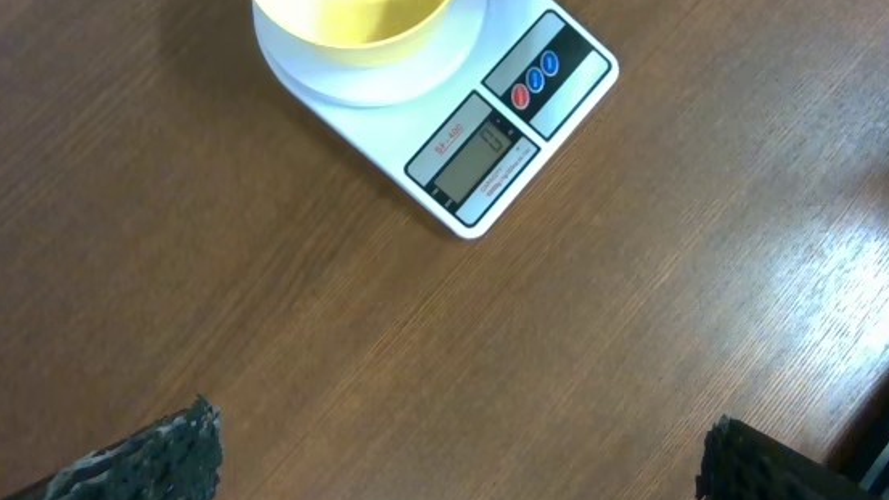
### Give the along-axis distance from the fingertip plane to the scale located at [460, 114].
254mm

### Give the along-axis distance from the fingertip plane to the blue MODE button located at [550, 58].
278mm

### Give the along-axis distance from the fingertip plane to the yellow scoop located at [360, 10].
269mm

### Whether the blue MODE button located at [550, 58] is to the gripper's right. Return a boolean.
True

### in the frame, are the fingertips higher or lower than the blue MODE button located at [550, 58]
Lower

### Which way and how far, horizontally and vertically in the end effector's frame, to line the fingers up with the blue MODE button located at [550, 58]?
51mm to the right; 41mm up

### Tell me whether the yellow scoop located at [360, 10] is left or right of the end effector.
Left

